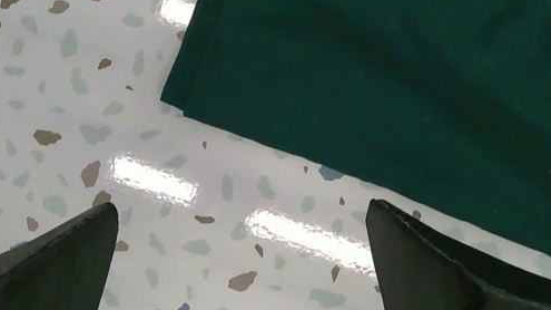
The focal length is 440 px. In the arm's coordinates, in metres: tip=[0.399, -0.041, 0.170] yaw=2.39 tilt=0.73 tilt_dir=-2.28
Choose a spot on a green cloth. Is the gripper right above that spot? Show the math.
Green cloth: pixel (401, 27)
Where the gripper would land: (259, 146)
Gap right in the picture ≈ 0.093 m
Gap up in the picture ≈ 0.082 m
Picture right, in the arm's axes = (cos(yaw), sin(yaw)) = (cos(2.39), sin(2.39)) = (-0.731, 0.683)
Picture up, in the arm's axes = (-sin(yaw), cos(yaw)) = (-0.683, -0.731)
Move = gap right * picture right + gap up * picture up = 0.093 * (-0.731, 0.683) + 0.082 * (-0.683, -0.731) = (-0.124, 0.004) m
Target = tip + move = (0.399, -0.041) + (-0.124, 0.004) = (0.275, -0.037) m
Distance to move = sqrt((-0.124)^2 + 0.004^2) = 0.124 m
Lined up (within 0.02 m)? 0.124 >= 0.02, so no
